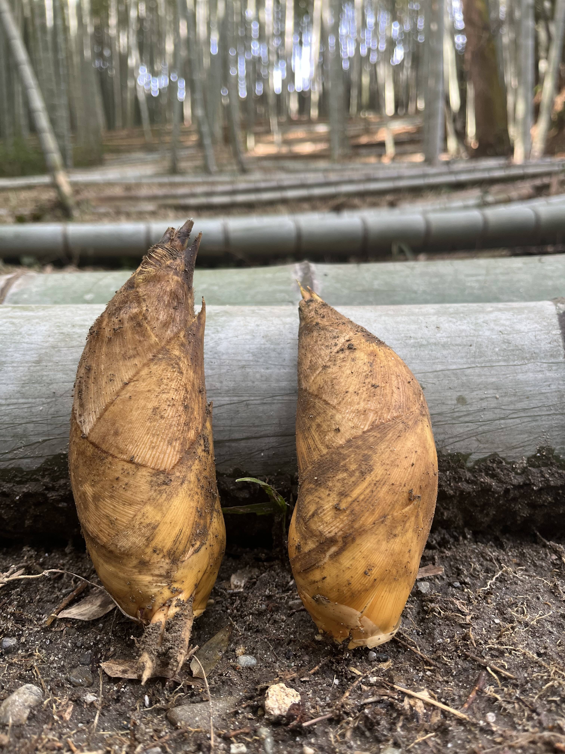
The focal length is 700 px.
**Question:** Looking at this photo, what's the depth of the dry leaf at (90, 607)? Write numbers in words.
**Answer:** Fifty-two centimetres.

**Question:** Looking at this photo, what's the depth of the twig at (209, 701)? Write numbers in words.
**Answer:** Forty-four centimetres.

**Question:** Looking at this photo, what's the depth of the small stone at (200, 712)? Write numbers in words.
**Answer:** Forty-four centimetres.

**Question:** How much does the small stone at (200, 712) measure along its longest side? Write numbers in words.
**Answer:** Four centimetres.

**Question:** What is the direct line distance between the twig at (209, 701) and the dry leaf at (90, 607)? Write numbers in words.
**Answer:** Thirteen centimetres.

